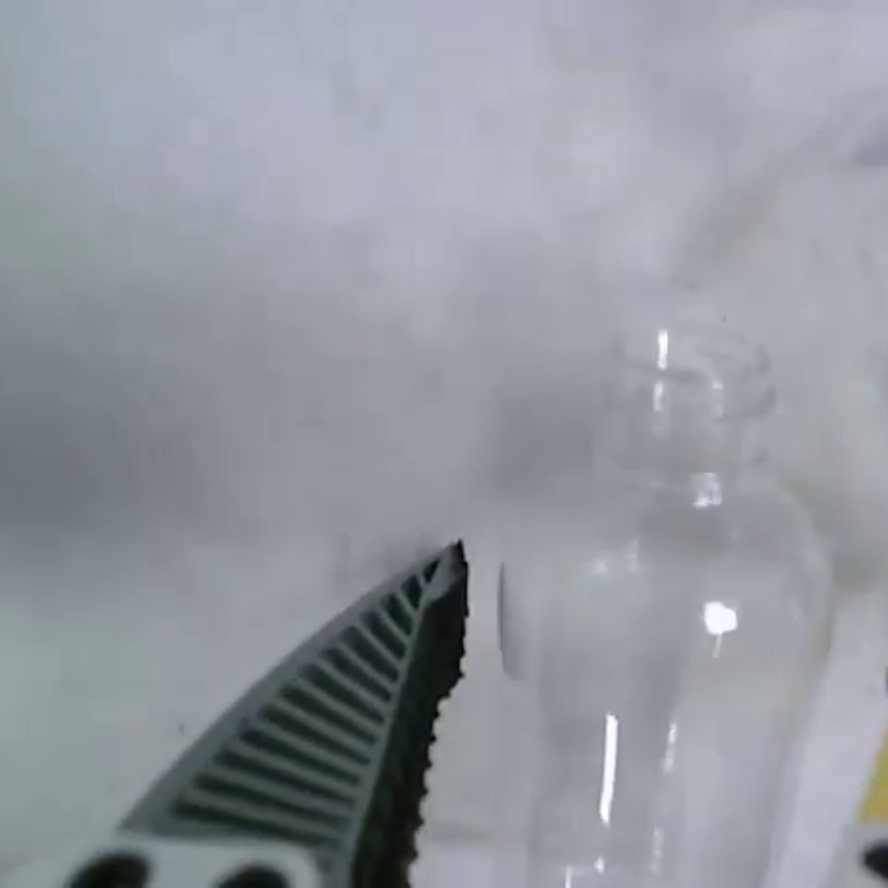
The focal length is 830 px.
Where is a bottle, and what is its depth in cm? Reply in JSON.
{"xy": [668, 638], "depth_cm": 13.0}
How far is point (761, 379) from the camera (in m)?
0.12
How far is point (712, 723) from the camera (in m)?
0.14
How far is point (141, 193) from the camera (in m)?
0.11
